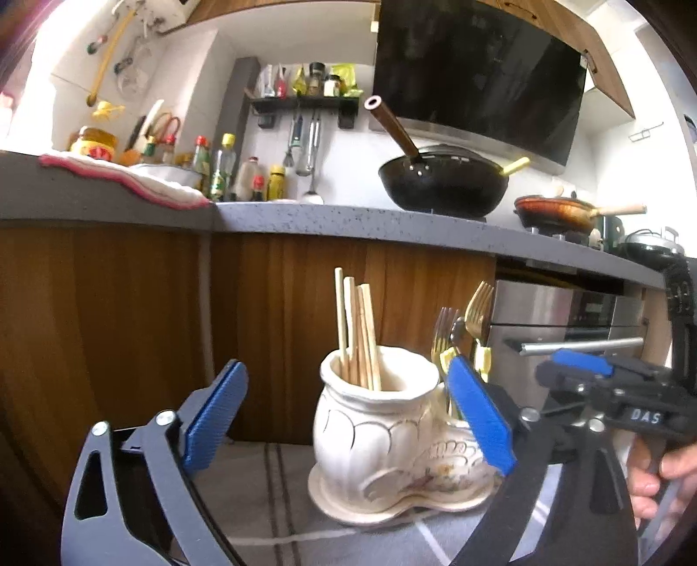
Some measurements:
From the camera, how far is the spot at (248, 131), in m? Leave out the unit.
0.871
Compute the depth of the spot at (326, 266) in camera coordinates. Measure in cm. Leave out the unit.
38.8
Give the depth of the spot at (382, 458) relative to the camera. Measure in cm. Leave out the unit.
14.7
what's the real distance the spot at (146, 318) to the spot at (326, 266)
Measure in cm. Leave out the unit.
25.7
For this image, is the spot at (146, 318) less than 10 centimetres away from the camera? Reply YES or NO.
NO
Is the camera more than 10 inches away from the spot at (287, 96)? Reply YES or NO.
YES
